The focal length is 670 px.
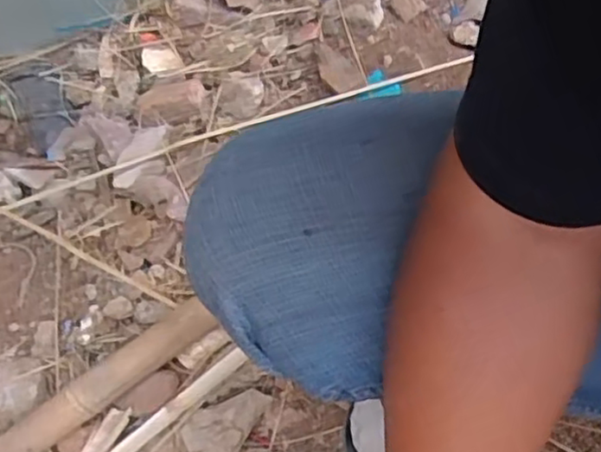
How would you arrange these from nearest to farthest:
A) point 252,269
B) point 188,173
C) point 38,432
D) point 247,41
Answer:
1. point 252,269
2. point 38,432
3. point 188,173
4. point 247,41

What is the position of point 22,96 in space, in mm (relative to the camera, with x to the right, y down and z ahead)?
(-371, -175, 987)

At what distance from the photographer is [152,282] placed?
0.799 metres

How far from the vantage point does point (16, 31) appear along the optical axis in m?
1.027

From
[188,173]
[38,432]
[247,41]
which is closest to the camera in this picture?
[38,432]

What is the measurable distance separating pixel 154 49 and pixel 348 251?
0.688m

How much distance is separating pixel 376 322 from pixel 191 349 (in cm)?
42.2

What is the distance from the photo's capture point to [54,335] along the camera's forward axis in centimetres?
81.7

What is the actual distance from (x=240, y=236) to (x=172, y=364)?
42.4cm

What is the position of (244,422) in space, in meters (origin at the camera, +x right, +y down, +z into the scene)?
(-0.058, 0.210, 0.732)

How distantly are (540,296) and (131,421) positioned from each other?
55.5cm

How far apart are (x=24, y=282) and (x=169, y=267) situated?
19.3 cm

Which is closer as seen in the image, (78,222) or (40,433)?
(40,433)

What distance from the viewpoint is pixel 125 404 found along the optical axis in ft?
2.445

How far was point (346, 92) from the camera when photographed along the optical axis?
894 mm

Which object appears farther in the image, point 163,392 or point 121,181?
point 121,181

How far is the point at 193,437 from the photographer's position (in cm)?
74.0

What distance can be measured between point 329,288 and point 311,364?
50 mm

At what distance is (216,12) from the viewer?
993 mm

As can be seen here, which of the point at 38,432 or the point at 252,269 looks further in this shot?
the point at 38,432

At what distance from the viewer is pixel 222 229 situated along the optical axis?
1.252ft

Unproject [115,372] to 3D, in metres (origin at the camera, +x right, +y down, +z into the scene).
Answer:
(-0.184, 0.150, 0.718)

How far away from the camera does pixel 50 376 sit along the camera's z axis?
0.790 meters
